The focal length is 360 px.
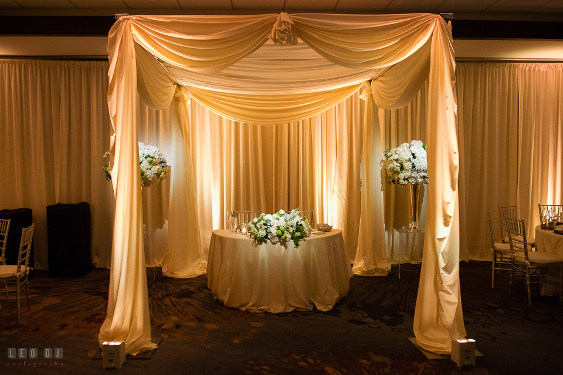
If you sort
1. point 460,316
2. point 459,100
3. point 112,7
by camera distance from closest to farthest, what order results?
point 460,316 → point 112,7 → point 459,100

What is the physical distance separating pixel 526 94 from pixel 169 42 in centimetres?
659

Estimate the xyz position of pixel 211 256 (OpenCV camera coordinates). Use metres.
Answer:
(-0.92, 0.91, 4.76)

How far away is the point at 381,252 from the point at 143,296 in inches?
150

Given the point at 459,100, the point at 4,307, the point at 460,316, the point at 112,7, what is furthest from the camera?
the point at 459,100

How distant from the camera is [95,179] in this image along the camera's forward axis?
20.6 ft

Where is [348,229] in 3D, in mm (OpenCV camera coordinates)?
(1191, 745, 6480)

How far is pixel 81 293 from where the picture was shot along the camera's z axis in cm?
486

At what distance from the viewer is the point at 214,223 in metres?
6.47

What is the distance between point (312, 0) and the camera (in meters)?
5.01

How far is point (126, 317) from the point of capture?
301cm

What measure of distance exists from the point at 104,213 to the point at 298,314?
4.10 meters

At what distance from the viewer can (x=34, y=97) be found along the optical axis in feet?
20.5

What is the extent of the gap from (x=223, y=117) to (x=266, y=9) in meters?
1.81

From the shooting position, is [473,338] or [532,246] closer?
[473,338]

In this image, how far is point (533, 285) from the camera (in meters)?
5.11

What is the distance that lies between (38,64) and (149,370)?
585cm

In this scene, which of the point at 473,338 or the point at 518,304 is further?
the point at 518,304

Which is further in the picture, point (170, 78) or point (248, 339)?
point (170, 78)

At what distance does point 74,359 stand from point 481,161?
6830mm

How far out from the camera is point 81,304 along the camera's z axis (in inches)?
175

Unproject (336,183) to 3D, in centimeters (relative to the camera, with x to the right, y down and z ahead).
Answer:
(99, -6, 646)

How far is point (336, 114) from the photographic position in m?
6.57
